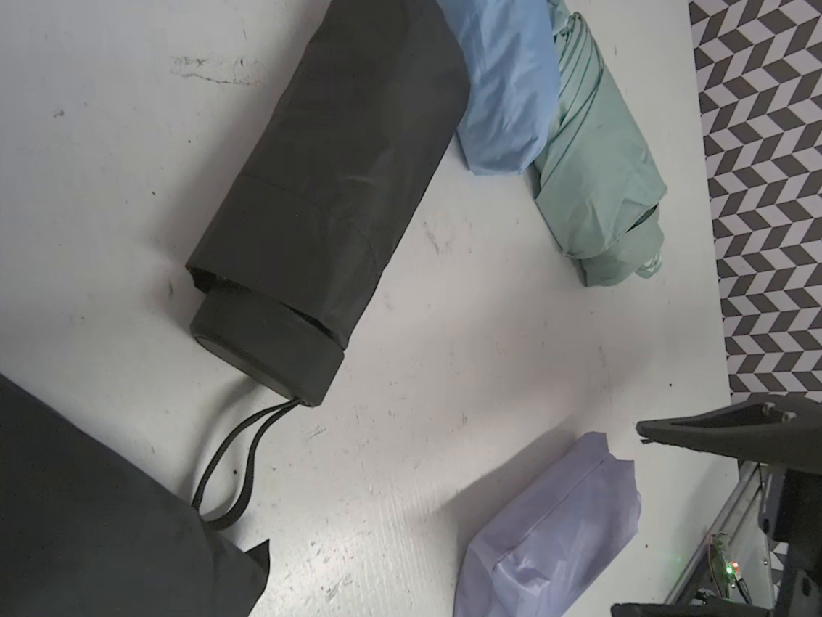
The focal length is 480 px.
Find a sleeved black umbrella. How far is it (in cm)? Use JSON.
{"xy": [326, 145], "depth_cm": 18.0}
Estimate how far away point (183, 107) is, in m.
0.18
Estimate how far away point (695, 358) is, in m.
0.52
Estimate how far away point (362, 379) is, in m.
0.23
